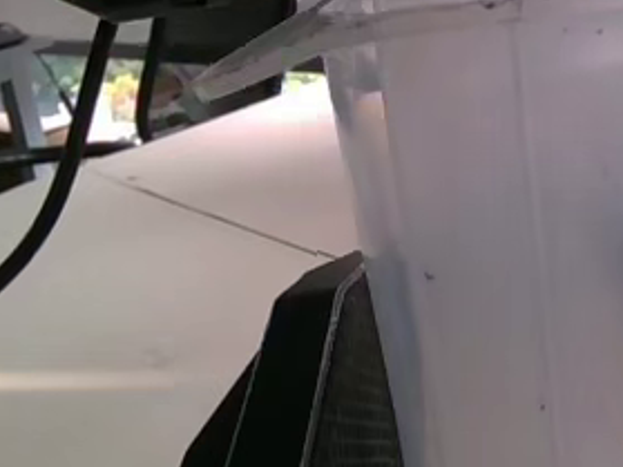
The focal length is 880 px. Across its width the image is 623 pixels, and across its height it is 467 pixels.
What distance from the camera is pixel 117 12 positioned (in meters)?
0.131

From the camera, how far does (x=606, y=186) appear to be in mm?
78

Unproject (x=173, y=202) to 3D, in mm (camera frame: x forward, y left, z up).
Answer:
(608, 90, 21)

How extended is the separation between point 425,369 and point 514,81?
30 mm

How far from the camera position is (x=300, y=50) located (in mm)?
82

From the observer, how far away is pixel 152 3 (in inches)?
5.20

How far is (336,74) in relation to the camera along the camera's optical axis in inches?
3.27

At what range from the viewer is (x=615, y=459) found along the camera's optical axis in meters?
0.086

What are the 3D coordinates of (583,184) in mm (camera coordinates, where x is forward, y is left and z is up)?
(77, -25, 4)

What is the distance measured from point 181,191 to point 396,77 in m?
0.557

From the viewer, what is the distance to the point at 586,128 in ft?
0.249

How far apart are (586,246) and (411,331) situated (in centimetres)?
1.9

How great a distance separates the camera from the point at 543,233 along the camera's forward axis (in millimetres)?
79

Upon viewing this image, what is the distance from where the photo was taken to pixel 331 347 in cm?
7.8

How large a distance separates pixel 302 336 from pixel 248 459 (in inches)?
0.63

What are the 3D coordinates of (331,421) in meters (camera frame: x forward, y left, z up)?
(0.073, -0.002, -0.015)
